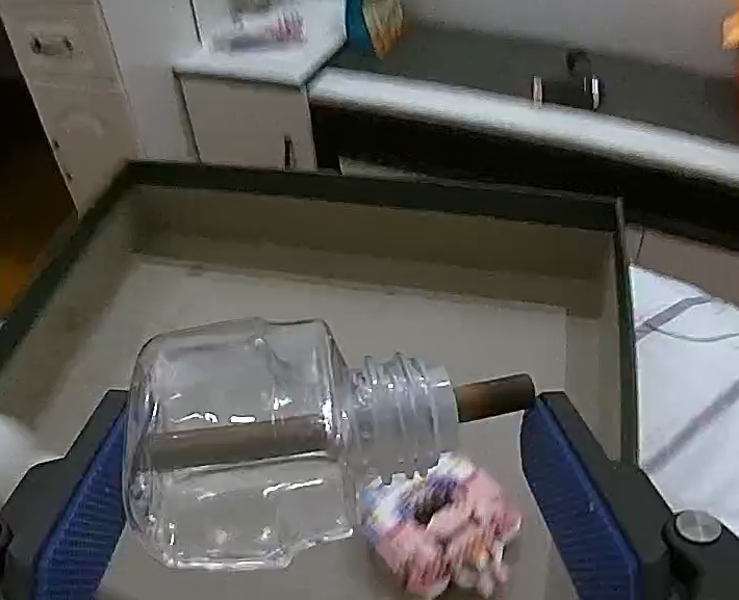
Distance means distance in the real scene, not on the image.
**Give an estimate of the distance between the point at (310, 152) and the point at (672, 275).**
about 72.2 cm

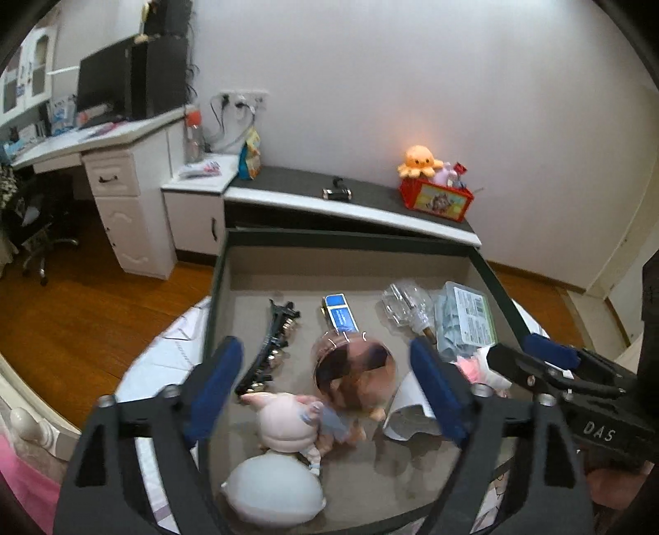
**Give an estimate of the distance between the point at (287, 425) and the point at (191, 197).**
about 103.1 cm

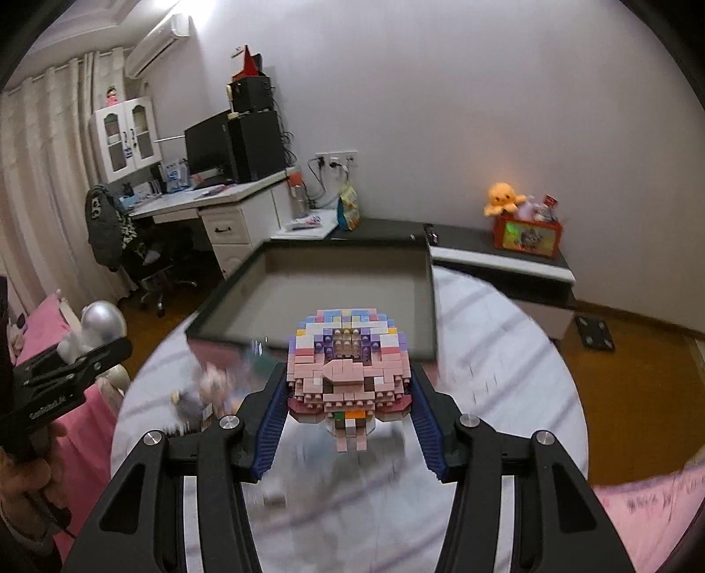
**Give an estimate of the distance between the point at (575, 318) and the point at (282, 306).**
about 163.5 cm

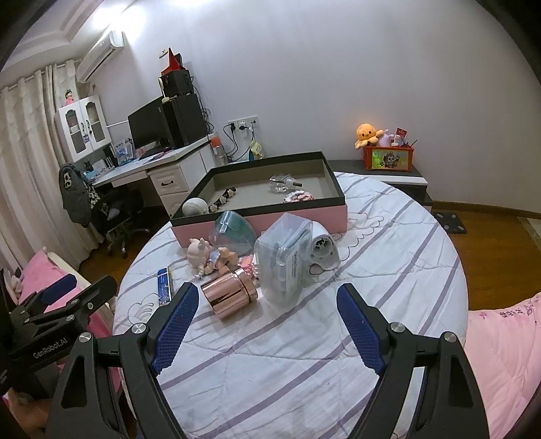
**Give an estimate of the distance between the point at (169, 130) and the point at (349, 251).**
about 143.4 cm

